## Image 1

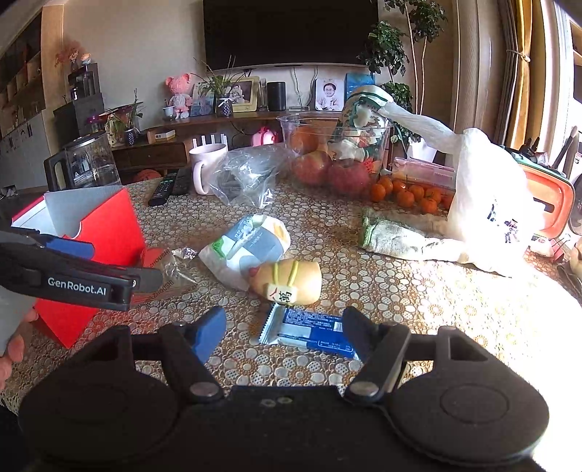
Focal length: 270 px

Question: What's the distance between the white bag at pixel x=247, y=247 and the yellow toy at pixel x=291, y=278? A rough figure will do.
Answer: 0.08 m.

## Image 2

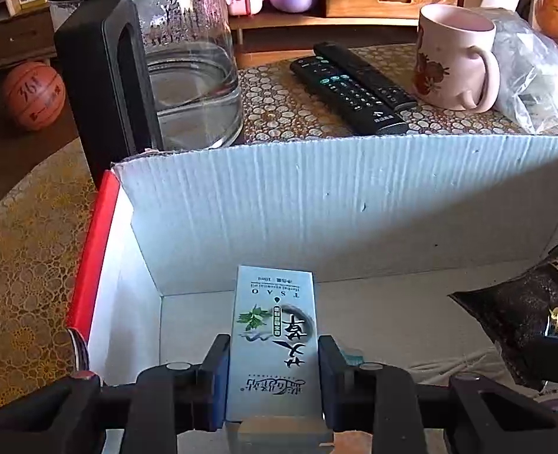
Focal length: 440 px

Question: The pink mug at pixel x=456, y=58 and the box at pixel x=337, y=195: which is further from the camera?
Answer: The pink mug.

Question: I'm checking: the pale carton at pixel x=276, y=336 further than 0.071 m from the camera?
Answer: Yep.

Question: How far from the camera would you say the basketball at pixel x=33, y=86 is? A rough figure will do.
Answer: 1.19 m.

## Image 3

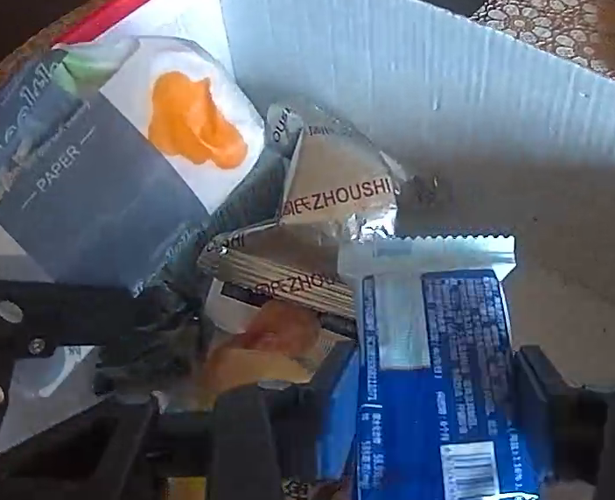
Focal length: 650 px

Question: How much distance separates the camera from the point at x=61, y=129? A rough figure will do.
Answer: 0.17 m.

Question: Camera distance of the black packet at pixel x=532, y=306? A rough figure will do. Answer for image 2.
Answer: 0.15 m.

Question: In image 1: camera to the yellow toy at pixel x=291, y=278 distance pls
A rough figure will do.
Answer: 0.27 m.

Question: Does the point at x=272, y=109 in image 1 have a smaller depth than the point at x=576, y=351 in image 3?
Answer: Nope.

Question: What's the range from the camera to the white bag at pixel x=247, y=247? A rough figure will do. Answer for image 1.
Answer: 0.32 m.

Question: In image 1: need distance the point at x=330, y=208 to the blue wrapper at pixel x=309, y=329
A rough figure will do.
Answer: 0.28 m.

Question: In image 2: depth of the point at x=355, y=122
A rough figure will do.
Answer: 0.40 m.

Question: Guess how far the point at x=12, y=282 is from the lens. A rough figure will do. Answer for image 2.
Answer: 0.29 m.

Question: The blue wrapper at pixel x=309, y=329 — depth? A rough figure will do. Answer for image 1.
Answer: 0.25 m.

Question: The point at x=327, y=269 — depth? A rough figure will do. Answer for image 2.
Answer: 0.28 m.

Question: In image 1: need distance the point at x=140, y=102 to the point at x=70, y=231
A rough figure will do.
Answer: 2.00 m.

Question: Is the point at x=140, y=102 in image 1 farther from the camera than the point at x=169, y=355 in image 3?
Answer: Yep.

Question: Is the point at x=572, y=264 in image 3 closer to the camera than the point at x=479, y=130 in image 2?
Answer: Yep.

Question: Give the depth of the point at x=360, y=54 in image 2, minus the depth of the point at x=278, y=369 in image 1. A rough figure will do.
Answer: 0.30 m.

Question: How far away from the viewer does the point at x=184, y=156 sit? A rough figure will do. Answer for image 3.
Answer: 0.18 m.

